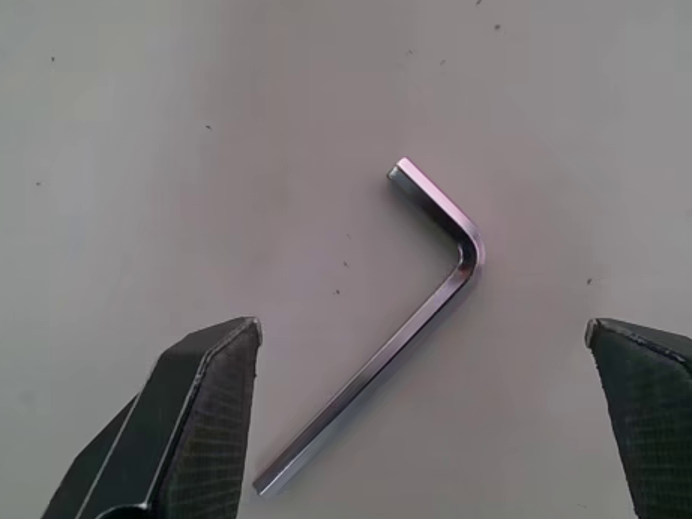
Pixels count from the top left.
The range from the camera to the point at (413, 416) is 5 in.
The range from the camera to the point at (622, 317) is 5 in.
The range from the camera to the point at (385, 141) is 5 in.
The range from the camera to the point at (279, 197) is 5 in.
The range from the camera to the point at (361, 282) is 5 in.
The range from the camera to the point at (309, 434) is 5 in.
